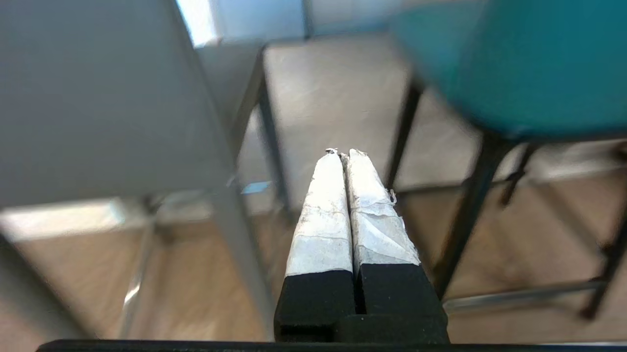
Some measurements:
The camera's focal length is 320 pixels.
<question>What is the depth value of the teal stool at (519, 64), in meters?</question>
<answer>Approx. 0.318 meters.</answer>
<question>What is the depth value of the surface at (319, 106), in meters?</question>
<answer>Approx. 1.581 meters.</answer>
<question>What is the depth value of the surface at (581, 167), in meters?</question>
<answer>Approx. 1.103 meters.</answer>
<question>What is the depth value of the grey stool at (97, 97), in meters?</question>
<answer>Approx. 0.267 meters.</answer>
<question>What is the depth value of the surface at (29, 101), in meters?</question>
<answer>Approx. 0.265 meters.</answer>
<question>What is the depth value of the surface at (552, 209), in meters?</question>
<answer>Approx. 0.971 meters.</answer>
